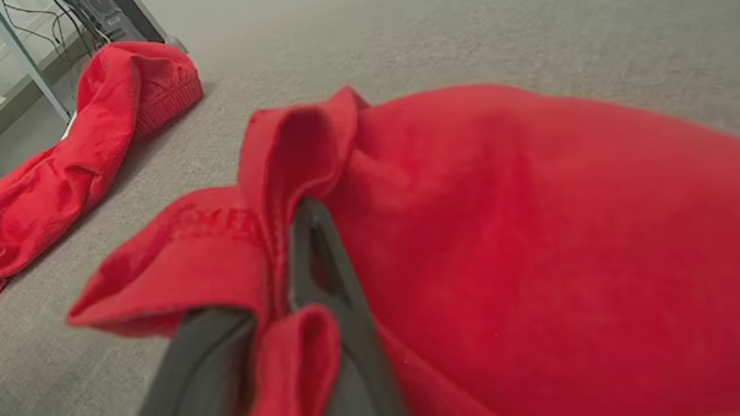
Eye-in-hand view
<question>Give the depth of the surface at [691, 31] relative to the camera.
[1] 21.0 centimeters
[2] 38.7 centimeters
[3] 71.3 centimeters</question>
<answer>[1] 21.0 centimeters</answer>
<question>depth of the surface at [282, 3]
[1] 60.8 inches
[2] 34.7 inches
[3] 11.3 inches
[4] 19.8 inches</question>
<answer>[2] 34.7 inches</answer>
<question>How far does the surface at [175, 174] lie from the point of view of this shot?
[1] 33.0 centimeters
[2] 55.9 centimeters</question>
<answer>[1] 33.0 centimeters</answer>
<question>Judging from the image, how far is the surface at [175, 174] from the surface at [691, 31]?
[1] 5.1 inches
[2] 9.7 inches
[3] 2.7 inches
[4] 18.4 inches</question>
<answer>[2] 9.7 inches</answer>
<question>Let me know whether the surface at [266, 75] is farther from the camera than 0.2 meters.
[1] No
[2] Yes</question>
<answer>[2] Yes</answer>
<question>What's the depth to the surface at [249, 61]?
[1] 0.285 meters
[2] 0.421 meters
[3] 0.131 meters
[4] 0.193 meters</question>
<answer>[2] 0.421 meters</answer>
